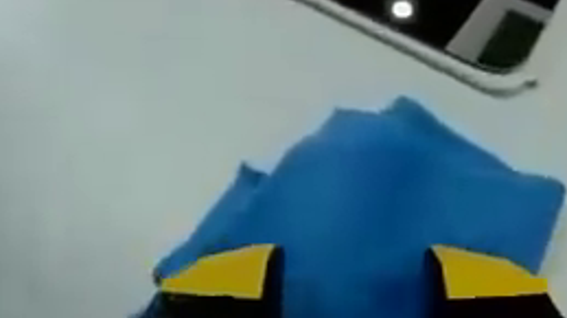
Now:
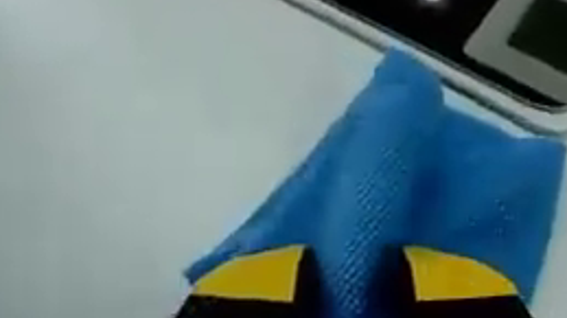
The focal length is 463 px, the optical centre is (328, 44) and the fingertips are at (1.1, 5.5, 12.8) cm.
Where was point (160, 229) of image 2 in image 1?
[146, 212]
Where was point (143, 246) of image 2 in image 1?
[130, 230]
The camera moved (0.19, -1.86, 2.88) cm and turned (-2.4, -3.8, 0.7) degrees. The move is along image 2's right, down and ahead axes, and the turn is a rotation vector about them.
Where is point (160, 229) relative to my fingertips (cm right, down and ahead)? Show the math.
Same point in image 1: (146, 212)
Lens distortion: too large to triangulate
Estimated depth ≈ 13.8 cm
Right of the camera ≈ -5.6 cm
Down from the camera ≈ 6.1 cm
Offset = (right, down, depth) - fingertips = (-5.6, 6.1, 13.8) - (1.1, 5.5, 12.8) = (-6.7, 0.6, 1.0) cm
Is that point where the fingertips would close? no
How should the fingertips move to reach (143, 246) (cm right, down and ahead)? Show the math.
Same point in image 1: (130, 230)
Lens distortion: too large to triangulate
Estimated depth ≈ 13.4 cm
Right of the camera ≈ -6.1 cm
Down from the camera ≈ 6.7 cm
Offset = (right, down, depth) - fingertips = (-6.1, 6.7, 13.4) - (1.1, 5.5, 12.8) = (-7.2, 1.2, 0.6) cm
Is that point where the fingertips would close? no
